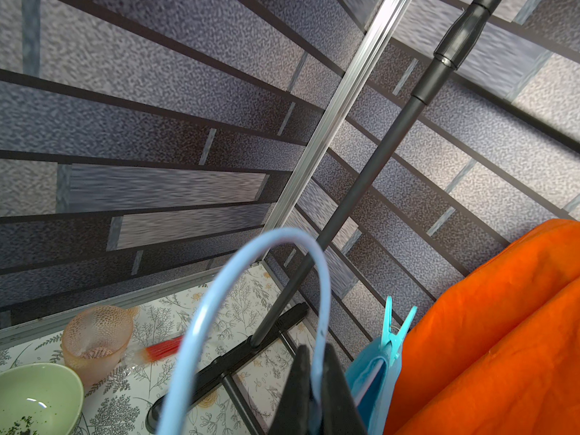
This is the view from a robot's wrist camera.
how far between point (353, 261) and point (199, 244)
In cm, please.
approx. 38.1 centimetres
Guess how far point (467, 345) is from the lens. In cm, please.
approx. 36.5 centimetres
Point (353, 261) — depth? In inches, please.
approx. 23.8 inches
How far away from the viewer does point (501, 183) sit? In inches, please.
approx. 15.8 inches
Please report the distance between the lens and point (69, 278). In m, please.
approx. 0.461 metres
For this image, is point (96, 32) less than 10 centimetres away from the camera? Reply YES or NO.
NO
